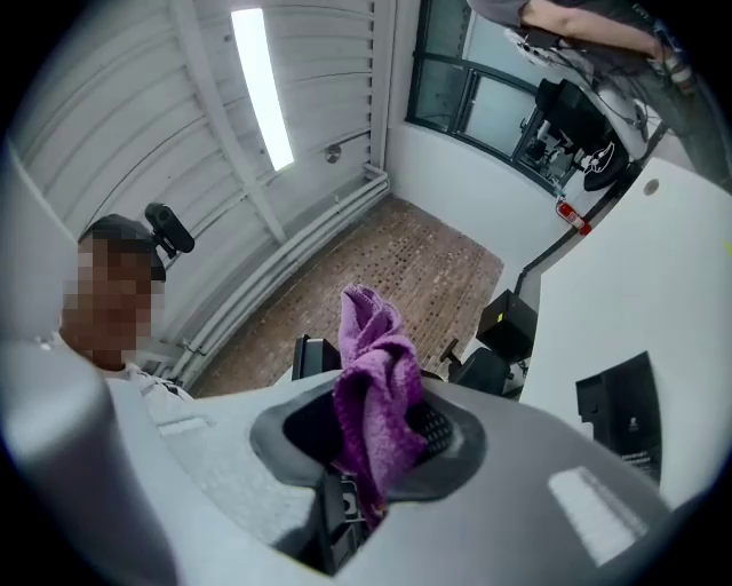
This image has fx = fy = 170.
the purple cloth near [378, 379] camera range (m) = 0.07
the spot at [223, 333] z-depth (m) = 1.50
less depth (the spot at [287, 247] vs the spot at [392, 216]) = spot at [287, 247]
depth reading for the spot at [323, 250] (m) = 2.20
